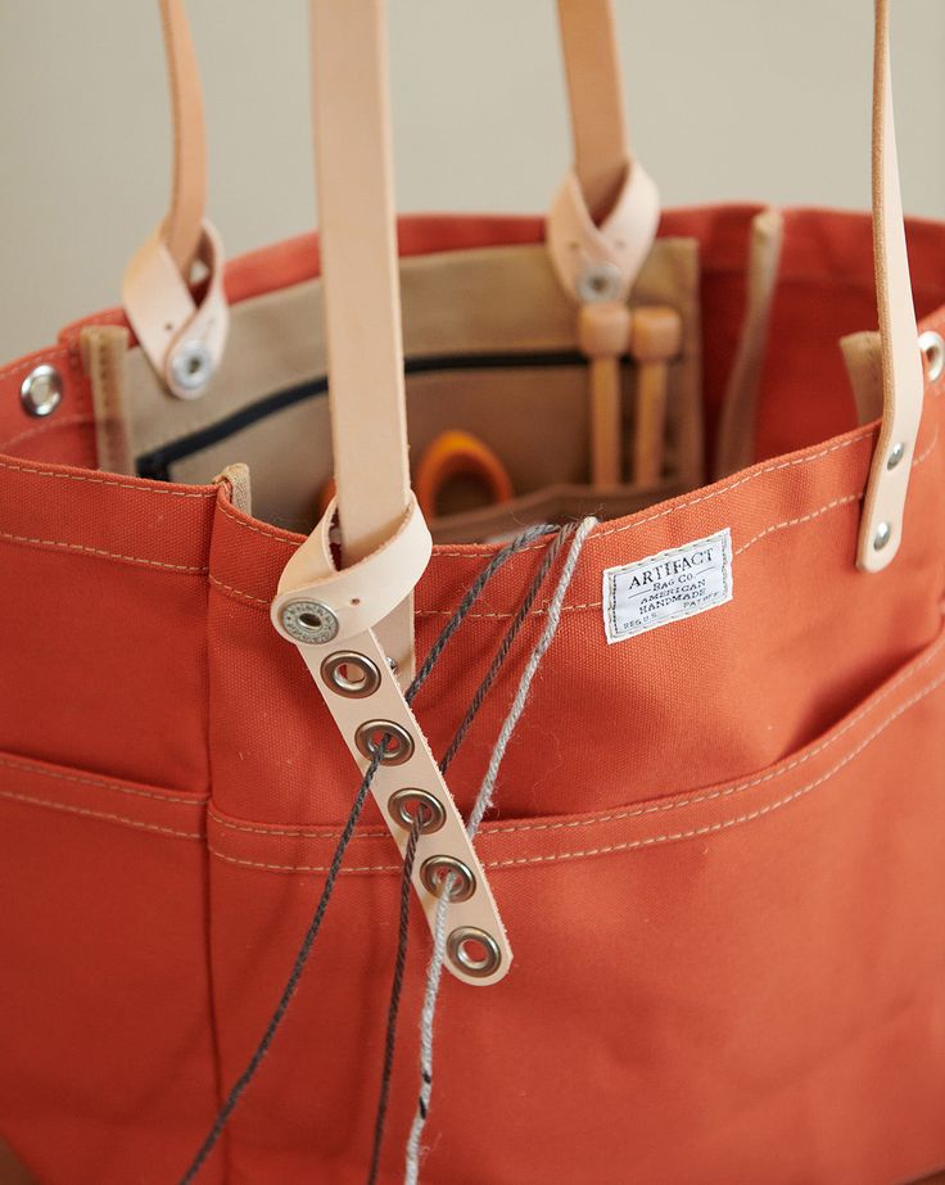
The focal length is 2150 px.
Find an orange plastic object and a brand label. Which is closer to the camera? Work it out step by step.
Orange plastic object: pixel (456, 465), depth: about 94.8 cm
Brand label: pixel (668, 587), depth: about 67.6 cm
Compare the depths: 67.6 < 94.8
Closer to the camera: brand label
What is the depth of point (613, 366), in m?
0.942
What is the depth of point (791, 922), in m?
0.742
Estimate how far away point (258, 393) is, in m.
0.890
